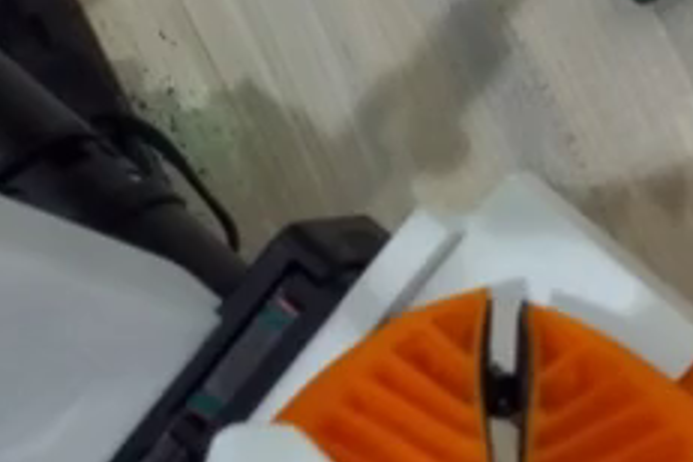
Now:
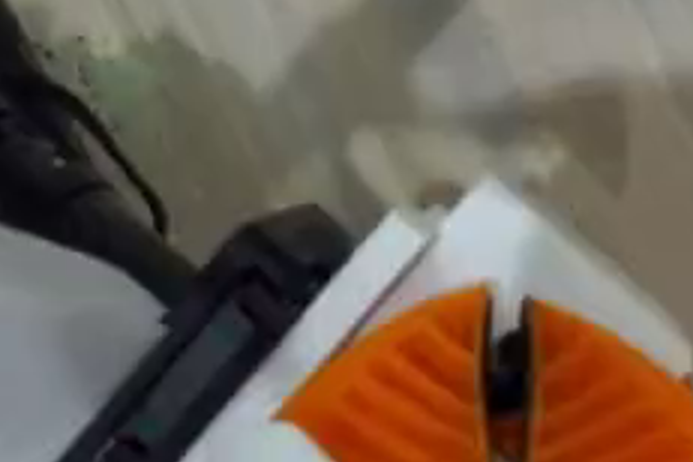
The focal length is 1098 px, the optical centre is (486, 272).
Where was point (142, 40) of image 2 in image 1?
[226, 91]
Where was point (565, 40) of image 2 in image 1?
[614, 88]
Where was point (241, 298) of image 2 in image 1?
[287, 290]
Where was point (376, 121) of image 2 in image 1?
[437, 164]
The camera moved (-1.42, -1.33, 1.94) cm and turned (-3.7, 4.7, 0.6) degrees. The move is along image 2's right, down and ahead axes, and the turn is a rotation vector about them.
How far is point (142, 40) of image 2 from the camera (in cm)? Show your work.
Same point in image 1: (226, 91)
Lens distortion: small
With the camera's turn undone = (226, 91) rotated by (3.7, -4.7, -0.6) degrees = (122, 15)
Shift in y = 15 - 40 = -25 px
Pixels from centre = 15 - 272 = -257 px
Depth = (focal length * move down - pixels from centre * move ahead) / shift = (1098 * (-1.33) - (-257) * 1.94) / (-25) = (-1460.34 - (-498.58)) / (-25) = -961.76 / (-25) = 38.5 cm
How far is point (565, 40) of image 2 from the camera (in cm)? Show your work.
Same point in image 1: (614, 88)
Lens distortion: small
With the camera's turn undone = (614, 88) rotated by (3.7, -4.7, -0.6) degrees = (522, 15)
Shift in x = 522 - 565 = -43 px
Pixels from centre = 522 - 486 = 36 px
Depth = (focal length * move right - pixels from centre * move ahead) / shift = (1098 * (-1.42) - 36 * 1.94) / (-43) = (-1559.16 - 69.84) / (-43) = -1629 / (-43) = 37.9 cm
